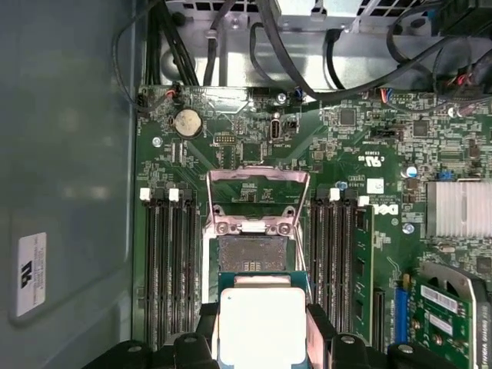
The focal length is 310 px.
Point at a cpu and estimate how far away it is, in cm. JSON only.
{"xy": [261, 324], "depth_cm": 14.7}
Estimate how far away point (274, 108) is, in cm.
23.5
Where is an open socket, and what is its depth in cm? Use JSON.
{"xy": [250, 252], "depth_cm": 23.0}
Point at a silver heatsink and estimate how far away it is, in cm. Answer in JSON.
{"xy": [460, 210], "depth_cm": 22.3}
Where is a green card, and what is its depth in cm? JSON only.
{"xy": [450, 324], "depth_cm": 17.9}
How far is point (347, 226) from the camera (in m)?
0.231
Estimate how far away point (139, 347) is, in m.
0.102
